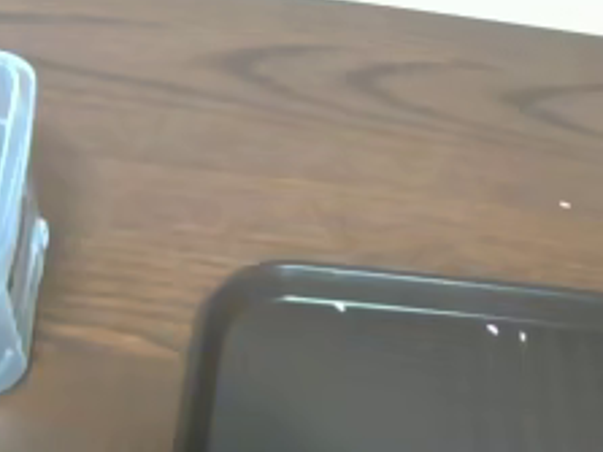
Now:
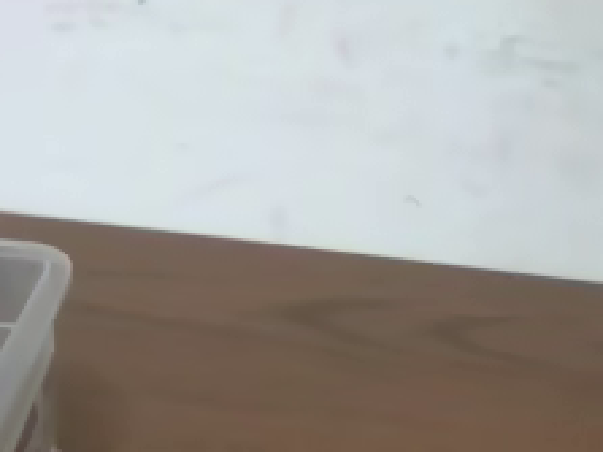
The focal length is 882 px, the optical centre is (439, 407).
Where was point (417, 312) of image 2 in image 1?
[337, 60]
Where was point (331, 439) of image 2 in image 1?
[261, 196]
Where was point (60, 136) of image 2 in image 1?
out of view
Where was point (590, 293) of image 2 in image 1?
[499, 34]
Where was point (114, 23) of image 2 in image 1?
out of view
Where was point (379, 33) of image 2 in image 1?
out of view
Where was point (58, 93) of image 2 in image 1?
out of view
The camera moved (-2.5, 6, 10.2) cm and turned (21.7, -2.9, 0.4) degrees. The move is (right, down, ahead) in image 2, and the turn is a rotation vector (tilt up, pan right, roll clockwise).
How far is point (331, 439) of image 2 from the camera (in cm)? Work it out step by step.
Match in image 1: (261, 196)
Lens distortion: small
With the camera's turn undone = (261, 196) rotated by (-21.7, 2.9, -0.4) degrees = (310, 536)
Parallax in y = 536 - 439 = 97 px
Pixels from centre = 536 - 407 = 129 px
Depth = (focal length * move down - pixels from centre * move ahead) / parallax = (882 * 6 - 129 * 10.2) / 97 = (5292 - 1315.8) / 97 = 3976.2 / 97 = 41.0 cm
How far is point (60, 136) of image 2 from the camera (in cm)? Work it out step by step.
Match in image 1: out of view, so can't triangulate
Depth ~ 56.2 cm
